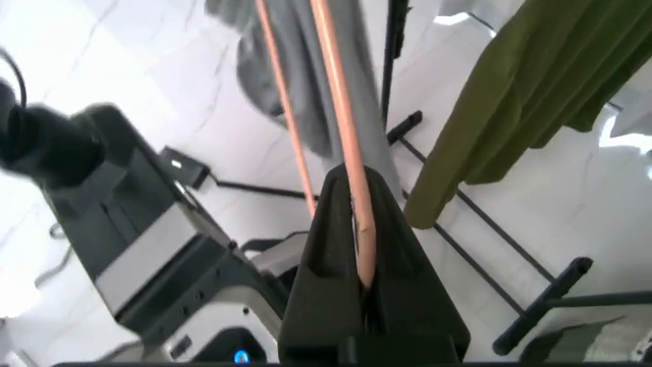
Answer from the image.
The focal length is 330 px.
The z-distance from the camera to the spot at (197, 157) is 131.6 cm.
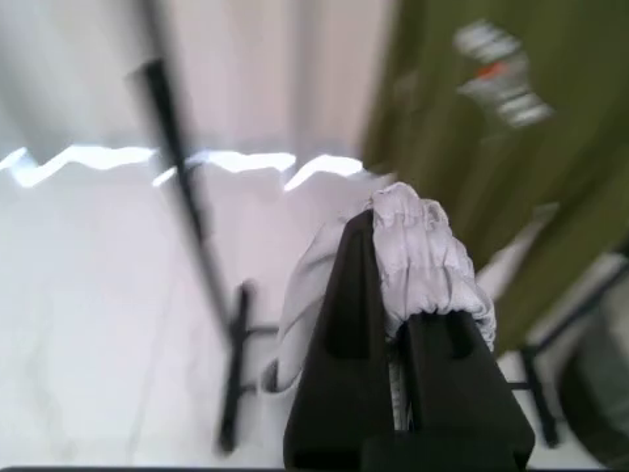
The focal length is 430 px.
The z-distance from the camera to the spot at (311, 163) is 142.8 cm.
